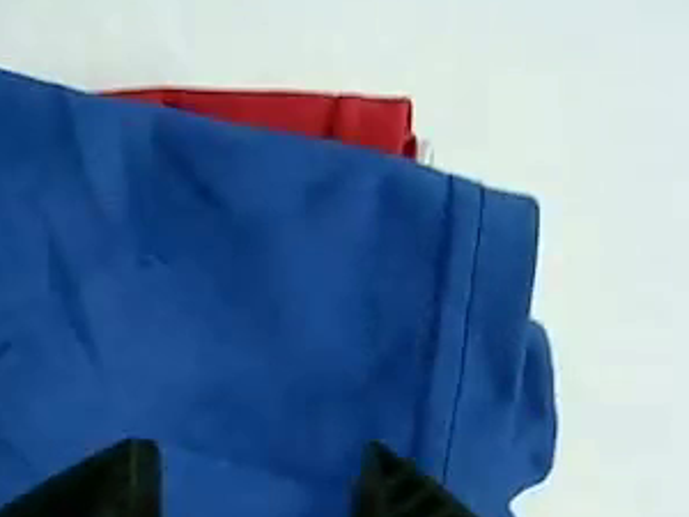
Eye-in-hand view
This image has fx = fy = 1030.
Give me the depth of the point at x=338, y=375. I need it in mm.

About 245 millimeters

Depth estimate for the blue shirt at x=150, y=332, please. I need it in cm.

About 23.9 centimeters

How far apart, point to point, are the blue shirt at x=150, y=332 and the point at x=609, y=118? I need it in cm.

About 20.5 centimeters

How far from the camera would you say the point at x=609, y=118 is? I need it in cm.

About 37.8 centimeters

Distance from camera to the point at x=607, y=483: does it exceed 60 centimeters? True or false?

False

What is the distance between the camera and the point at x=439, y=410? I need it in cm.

About 24.4 centimeters

